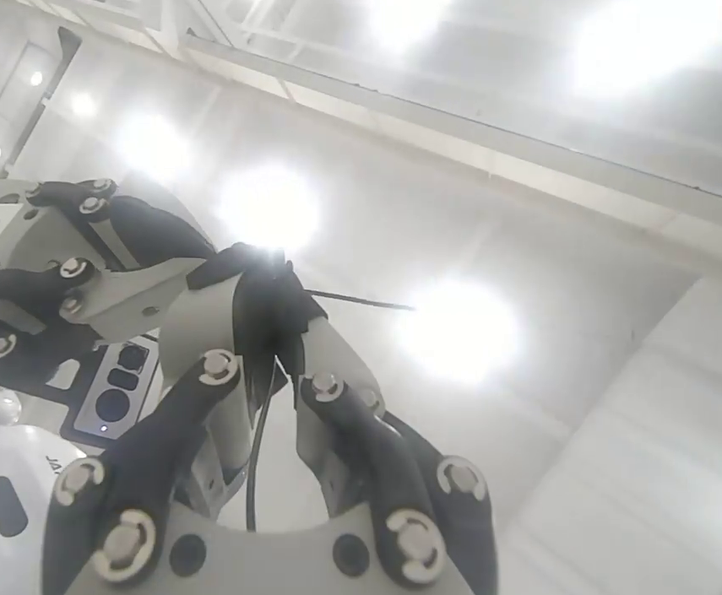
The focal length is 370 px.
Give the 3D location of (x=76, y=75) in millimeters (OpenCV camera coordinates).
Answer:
(-4244, -3328, 4698)

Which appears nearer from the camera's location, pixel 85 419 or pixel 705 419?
pixel 85 419

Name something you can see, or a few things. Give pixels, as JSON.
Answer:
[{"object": "zip tie", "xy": [368, 303]}]

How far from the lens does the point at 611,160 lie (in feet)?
13.235

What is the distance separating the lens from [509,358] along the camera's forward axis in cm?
452.5

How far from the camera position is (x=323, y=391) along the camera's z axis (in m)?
0.089

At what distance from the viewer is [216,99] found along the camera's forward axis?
471.1 centimetres

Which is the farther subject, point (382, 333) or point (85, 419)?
point (382, 333)

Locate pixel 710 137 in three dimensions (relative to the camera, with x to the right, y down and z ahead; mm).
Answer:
(2807, -1364, 3873)

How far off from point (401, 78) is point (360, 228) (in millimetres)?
1719

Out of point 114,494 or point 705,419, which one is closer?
point 114,494

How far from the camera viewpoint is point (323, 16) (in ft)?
15.134

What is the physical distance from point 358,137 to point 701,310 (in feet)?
12.448

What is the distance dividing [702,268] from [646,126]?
1439 mm

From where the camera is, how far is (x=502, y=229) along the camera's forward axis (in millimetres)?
4579

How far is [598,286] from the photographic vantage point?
4448 millimetres

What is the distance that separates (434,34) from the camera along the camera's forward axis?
431.4 centimetres

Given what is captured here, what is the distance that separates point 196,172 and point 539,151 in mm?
3884
